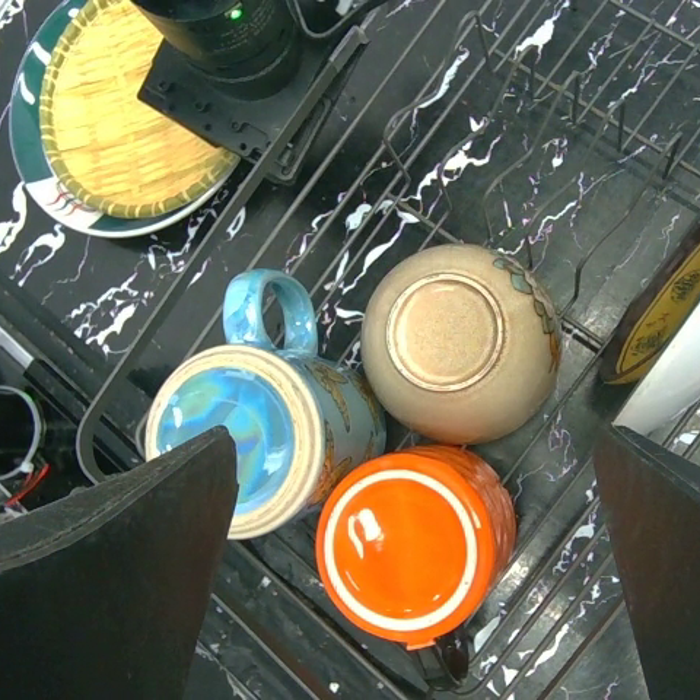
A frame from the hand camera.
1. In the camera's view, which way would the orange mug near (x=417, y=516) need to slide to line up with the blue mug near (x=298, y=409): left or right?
left
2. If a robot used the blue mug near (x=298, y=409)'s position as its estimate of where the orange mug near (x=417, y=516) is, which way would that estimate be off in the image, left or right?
left
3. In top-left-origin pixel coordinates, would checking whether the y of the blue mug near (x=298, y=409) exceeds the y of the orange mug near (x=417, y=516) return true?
no
